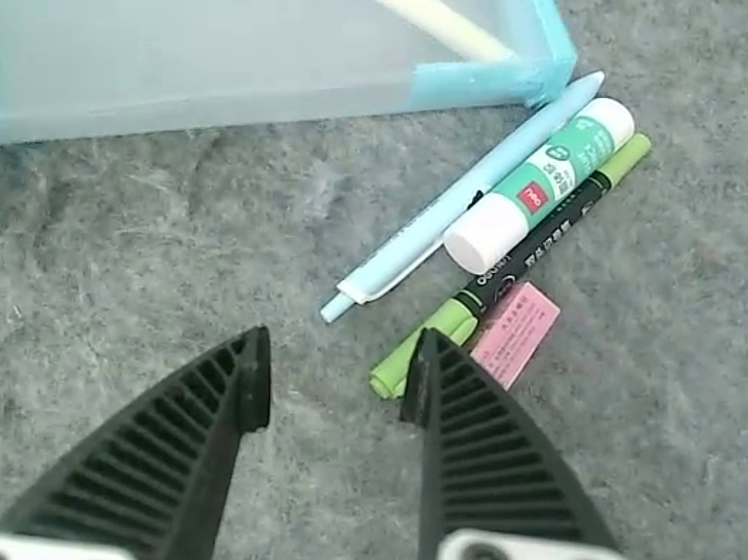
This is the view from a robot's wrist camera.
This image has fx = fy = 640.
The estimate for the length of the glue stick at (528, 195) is 0.085 m.
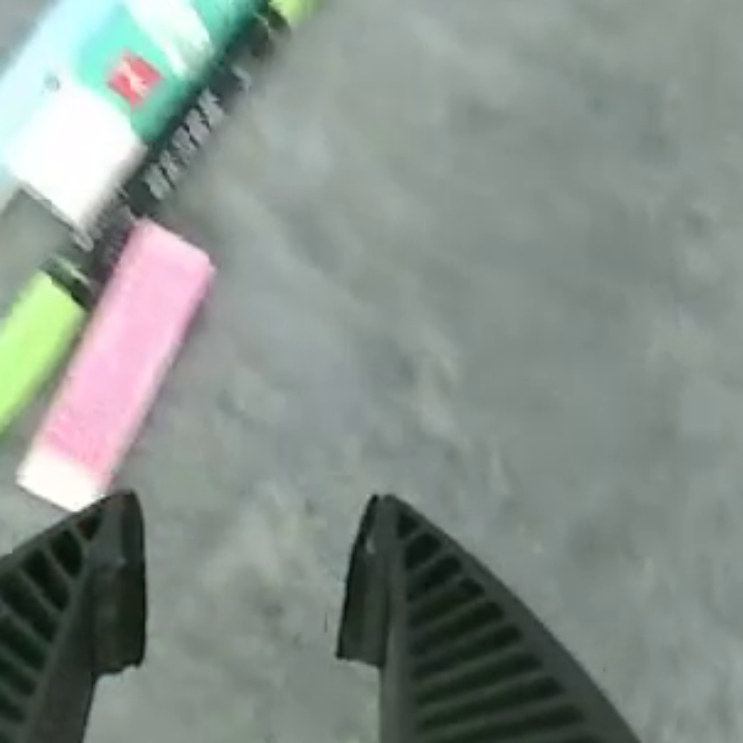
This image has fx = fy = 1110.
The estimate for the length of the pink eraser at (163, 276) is 0.059 m.
